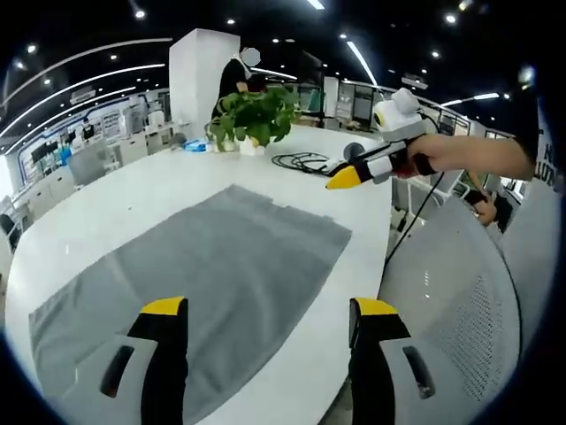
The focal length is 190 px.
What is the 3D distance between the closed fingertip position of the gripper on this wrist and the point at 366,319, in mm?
68

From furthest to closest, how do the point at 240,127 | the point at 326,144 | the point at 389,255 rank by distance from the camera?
the point at 326,144, the point at 240,127, the point at 389,255

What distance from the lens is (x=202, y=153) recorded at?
82.8 cm

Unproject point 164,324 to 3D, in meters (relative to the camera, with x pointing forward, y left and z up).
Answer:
(0.069, 0.056, -0.054)

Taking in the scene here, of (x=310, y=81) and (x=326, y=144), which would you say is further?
(x=310, y=81)

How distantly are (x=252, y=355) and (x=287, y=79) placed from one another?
6.473 meters

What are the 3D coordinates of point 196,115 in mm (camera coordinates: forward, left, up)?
(2652, 1340, 1688)

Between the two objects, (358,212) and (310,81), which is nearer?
(358,212)

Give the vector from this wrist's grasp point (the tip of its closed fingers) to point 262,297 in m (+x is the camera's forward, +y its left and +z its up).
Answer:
(0.113, 0.016, -0.060)

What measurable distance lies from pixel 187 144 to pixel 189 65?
9.391ft

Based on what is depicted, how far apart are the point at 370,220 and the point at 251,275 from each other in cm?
29.9

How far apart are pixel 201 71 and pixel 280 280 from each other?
3.571m

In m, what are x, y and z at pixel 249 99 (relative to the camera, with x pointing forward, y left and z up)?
(0.599, 0.097, 0.430)

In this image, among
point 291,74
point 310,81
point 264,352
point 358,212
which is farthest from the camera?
point 291,74

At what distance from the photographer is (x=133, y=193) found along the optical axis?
0.494 metres

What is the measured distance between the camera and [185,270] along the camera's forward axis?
0.867 ft

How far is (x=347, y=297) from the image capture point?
0.784 feet

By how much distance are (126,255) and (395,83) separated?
6837 millimetres

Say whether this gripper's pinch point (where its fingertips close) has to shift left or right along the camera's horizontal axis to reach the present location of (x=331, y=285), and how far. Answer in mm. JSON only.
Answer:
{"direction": "right", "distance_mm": 85}

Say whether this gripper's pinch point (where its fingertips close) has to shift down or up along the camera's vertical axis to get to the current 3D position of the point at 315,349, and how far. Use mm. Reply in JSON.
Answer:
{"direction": "down", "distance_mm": 106}

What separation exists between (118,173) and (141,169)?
0.593 ft

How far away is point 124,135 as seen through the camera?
231.0cm

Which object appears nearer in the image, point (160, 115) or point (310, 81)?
point (310, 81)

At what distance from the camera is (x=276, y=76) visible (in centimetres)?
482.0

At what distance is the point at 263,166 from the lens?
2.181ft

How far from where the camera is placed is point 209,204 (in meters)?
0.430

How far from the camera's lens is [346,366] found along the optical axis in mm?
153
